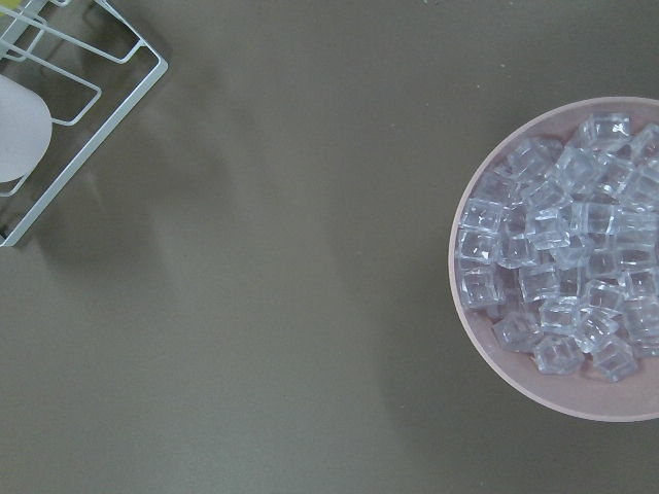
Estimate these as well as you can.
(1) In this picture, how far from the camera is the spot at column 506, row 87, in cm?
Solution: approximately 38.7 cm
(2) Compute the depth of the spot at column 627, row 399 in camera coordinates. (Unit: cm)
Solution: approximately 31.3 cm
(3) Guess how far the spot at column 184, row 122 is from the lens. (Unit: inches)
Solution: approximately 16.6 in
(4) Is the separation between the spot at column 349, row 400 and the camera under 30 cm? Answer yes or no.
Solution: no
